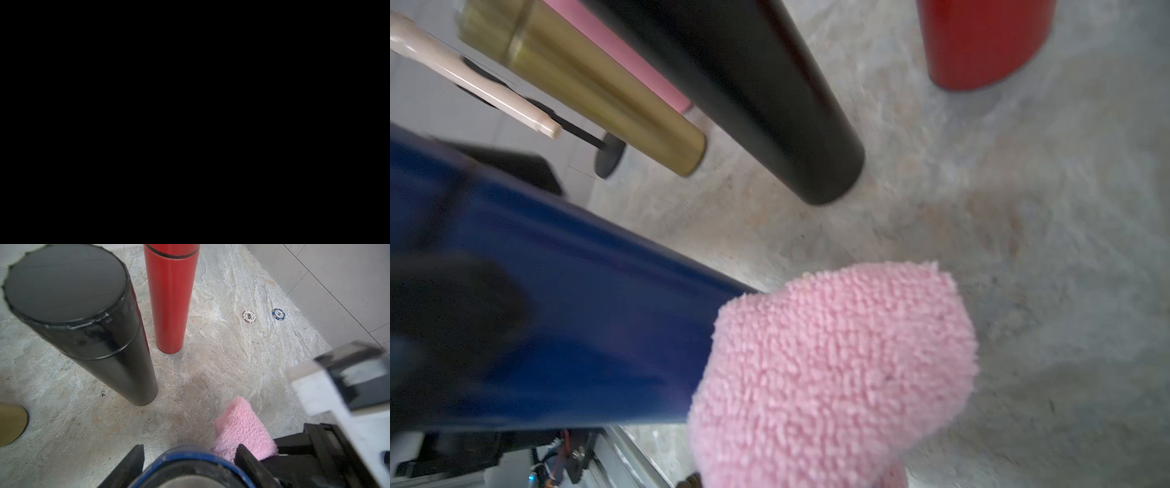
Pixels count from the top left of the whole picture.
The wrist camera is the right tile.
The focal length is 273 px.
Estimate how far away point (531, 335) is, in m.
0.065
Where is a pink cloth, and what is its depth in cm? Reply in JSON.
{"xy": [834, 372], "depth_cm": 5.4}
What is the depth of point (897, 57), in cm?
23.2
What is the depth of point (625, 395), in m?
0.079
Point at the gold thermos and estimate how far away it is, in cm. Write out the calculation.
Location: (592, 83)
Edges: (566, 106), (602, 50)
Size in the image = sqrt((602 - 566)**2 + (106 - 50)**2) = 67 px
Physical size ~ 6.4 cm
Depth = focal length * physical size / size in the image = 273 * 6.4 / 67 = 26.1 cm
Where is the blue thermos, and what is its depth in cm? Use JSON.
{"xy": [579, 321], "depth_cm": 7.1}
